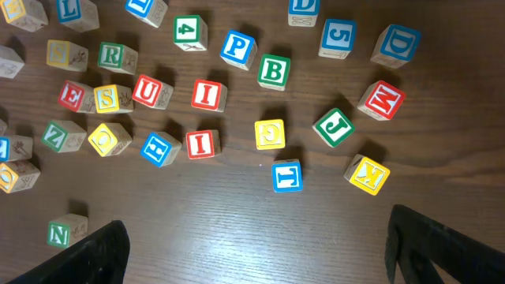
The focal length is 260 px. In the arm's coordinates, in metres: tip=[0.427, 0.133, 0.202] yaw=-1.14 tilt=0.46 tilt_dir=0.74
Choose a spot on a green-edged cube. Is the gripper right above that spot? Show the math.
Green-edged cube: pixel (334, 127)
Where the gripper would land: (275, 175)
Offset right in the picture ≈ 0.059 m
Offset up in the picture ≈ 0.051 m
Picture right, in the arm's axes = (cos(yaw), sin(yaw)) = (cos(-1.14), sin(-1.14)) = (0.418, -0.909)
Picture up, in the arm's axes = (-sin(yaw), cos(yaw)) = (0.909, 0.418)
Move = offset right × picture right + offset up × picture up = 0.059 × (0.418, -0.909) + 0.051 × (0.909, 0.418) = (0.071, -0.032) m
Target = tip + move = (0.427, 0.133) + (0.071, -0.032) = (0.498, 0.101) m
Length of the move = √(0.071² + (-0.032)²) = 0.078 m
Lined up (within 0.02 m)? 0.078 ≥ 0.02, so no
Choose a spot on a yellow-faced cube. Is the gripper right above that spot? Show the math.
Yellow-faced cube: pixel (269, 128)
Where the gripper would land: (275, 175)
Offset right in the picture ≈ -0.007 m
Offset up in the picture ≈ 0.049 m
Picture right, in the arm's axes = (cos(yaw), sin(yaw)) = (cos(-1.14), sin(-1.14)) = (0.418, -0.909)
Picture up, in the arm's axes = (-sin(yaw), cos(yaw)) = (0.909, 0.418)
Move = offset right × picture right + offset up × picture up = -0.007 × (0.418, -0.909) + 0.049 × (0.909, 0.418) = (0.042, 0.027) m
Target = tip + move = (0.427, 0.133) + (0.042, 0.027) = (0.469, 0.160) m
Length of the move = √(0.042² + 0.027²) = 0.050 m
Lined up (within 0.02 m)? 0.050 ≥ 0.02, so no
